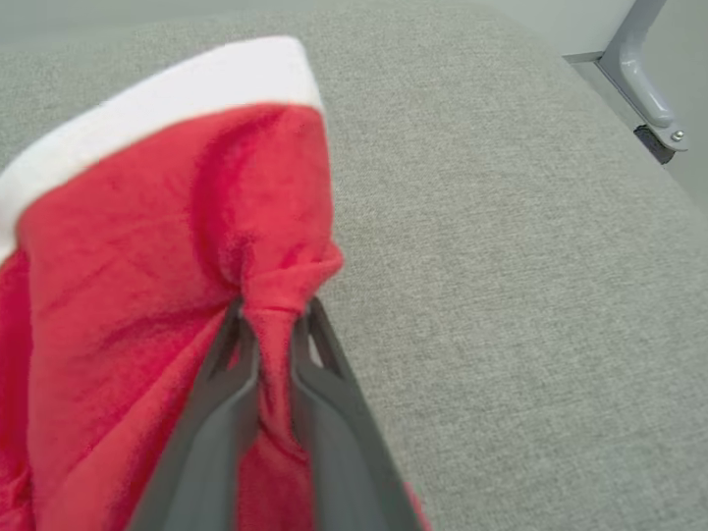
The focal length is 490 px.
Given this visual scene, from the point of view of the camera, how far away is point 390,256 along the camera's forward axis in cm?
19.4

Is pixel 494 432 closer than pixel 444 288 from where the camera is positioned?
Yes

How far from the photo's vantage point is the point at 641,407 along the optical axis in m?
0.180

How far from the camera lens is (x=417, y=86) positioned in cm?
25.9

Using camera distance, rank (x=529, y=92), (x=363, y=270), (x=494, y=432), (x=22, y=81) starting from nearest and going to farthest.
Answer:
(x=494, y=432)
(x=363, y=270)
(x=22, y=81)
(x=529, y=92)

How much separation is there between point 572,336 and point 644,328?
2.9cm

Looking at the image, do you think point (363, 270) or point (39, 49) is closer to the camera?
point (363, 270)

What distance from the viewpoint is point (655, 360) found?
19.2cm

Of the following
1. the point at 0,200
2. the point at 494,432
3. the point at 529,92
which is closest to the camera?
the point at 0,200

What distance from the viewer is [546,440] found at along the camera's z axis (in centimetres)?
16.7

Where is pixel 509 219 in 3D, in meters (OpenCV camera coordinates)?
(0.063, -0.019, 0.217)

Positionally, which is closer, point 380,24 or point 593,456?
point 593,456

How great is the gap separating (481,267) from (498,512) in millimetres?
87

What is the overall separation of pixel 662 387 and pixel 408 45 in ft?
0.669

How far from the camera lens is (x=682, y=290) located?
21.3 centimetres

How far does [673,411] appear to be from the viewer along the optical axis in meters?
0.182

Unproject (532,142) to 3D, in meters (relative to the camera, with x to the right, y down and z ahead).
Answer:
(0.083, -0.058, 0.250)

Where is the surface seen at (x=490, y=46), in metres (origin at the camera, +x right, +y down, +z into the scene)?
(0.077, -0.126, 0.297)

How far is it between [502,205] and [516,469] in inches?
4.24

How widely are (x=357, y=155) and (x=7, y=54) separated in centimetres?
19.2

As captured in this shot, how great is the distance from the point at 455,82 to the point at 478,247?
10.8 centimetres

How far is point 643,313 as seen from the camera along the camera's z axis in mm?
203

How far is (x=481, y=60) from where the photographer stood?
11.25 inches
